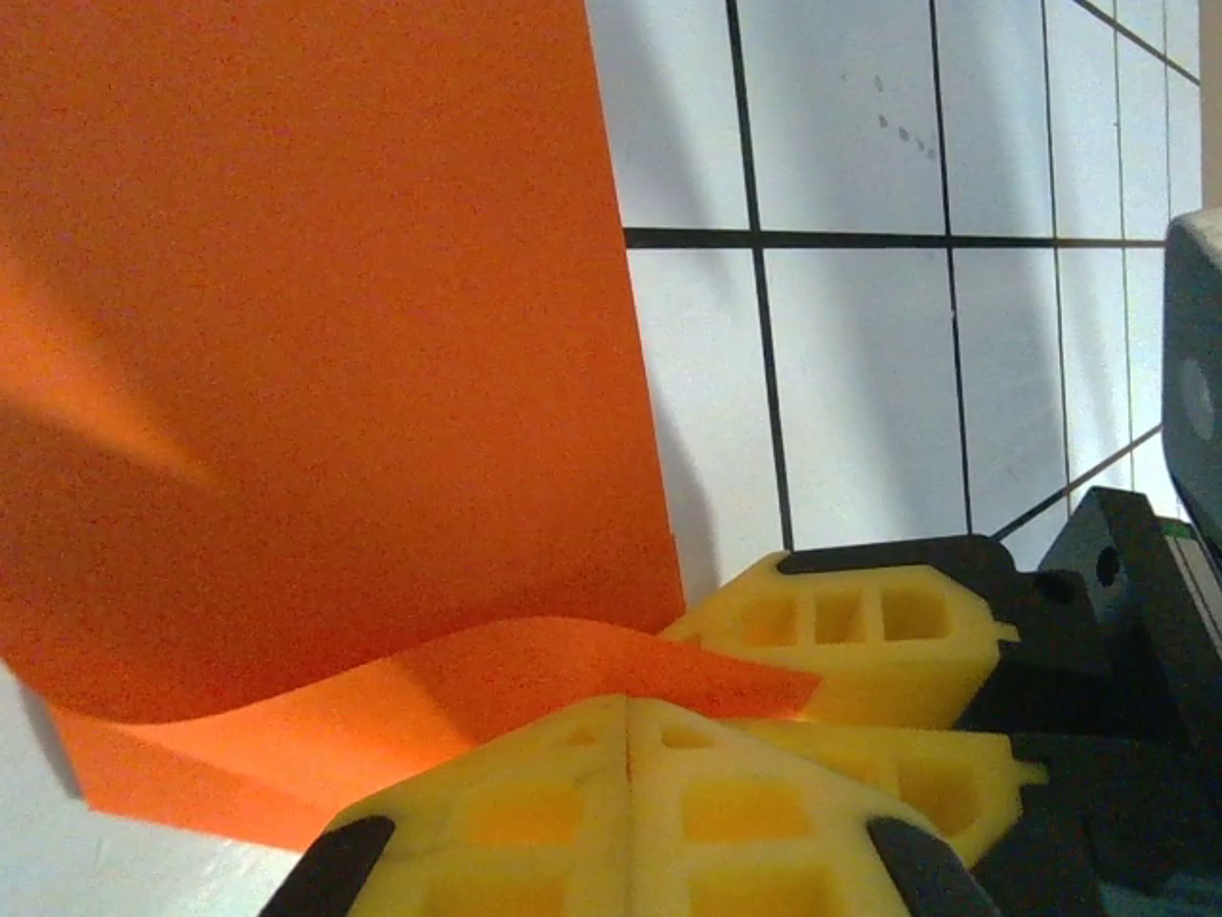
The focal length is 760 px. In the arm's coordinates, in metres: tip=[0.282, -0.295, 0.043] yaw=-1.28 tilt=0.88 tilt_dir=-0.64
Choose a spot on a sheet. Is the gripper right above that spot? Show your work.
Sheet: at (327, 344)
Going straight down, the gripper lands at: (518, 702)
Error right in the picture ≈ -0.024 m
Error up in the picture ≈ 0.050 m
Picture right, in the arm's axes = (cos(yaw), sin(yaw)) = (cos(-1.28), sin(-1.28)) = (0.287, -0.958)
Picture up, in the arm's axes = (-sin(yaw), cos(yaw)) = (0.958, 0.287)
Move = error right × picture right + error up × picture up = -0.024 × (0.287, -0.958) + 0.050 × (0.958, 0.287) = (0.041, 0.037) m
Target = tip + move = (0.282, -0.295) + (0.041, 0.037) = (0.323, -0.258) m
Length of the move = √(0.041² + 0.037²) = 0.055 m
Lined up (within 0.02 m)? 0.055 ≥ 0.02, so no
